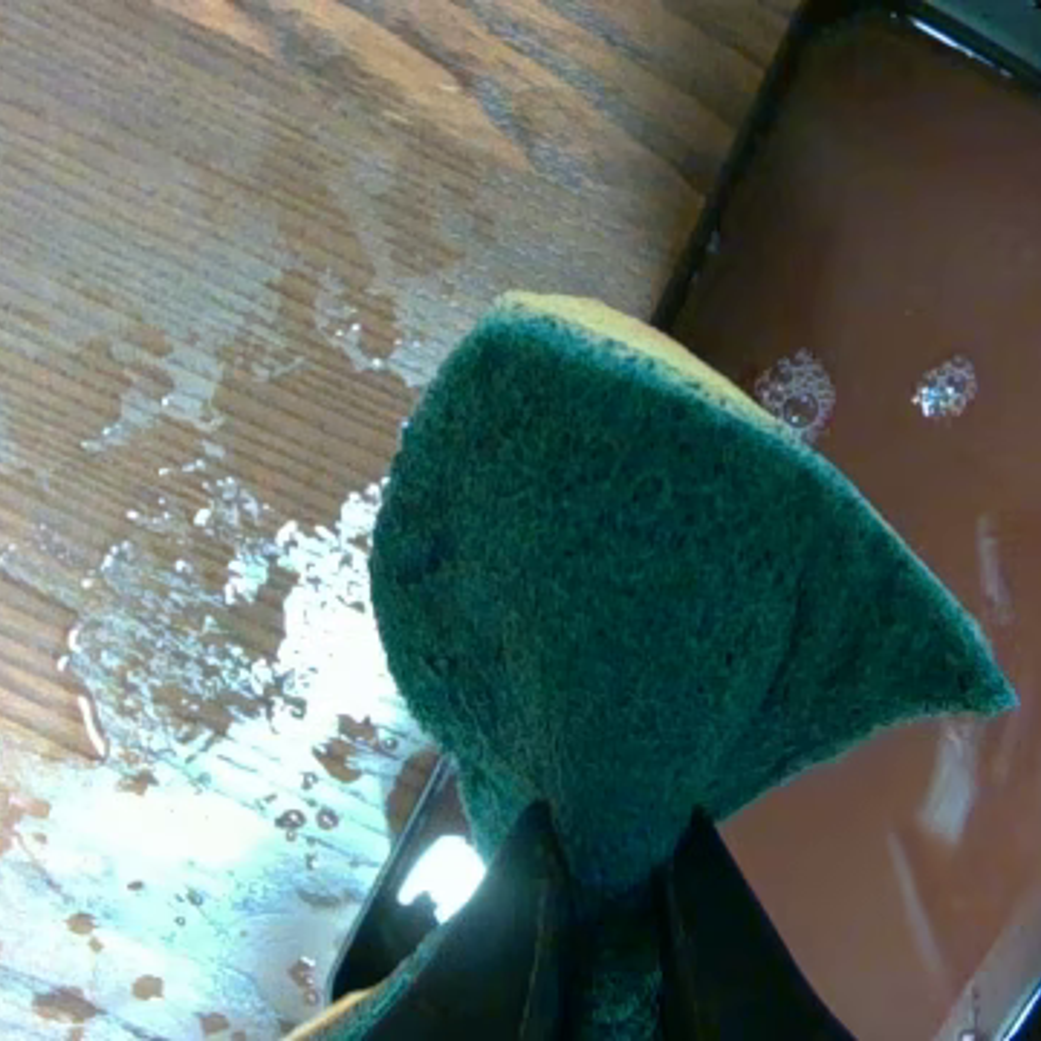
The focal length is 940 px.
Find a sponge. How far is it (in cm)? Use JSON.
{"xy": [666, 611], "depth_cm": 8.7}
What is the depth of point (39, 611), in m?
0.234
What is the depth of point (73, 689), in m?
0.239
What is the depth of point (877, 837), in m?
0.252
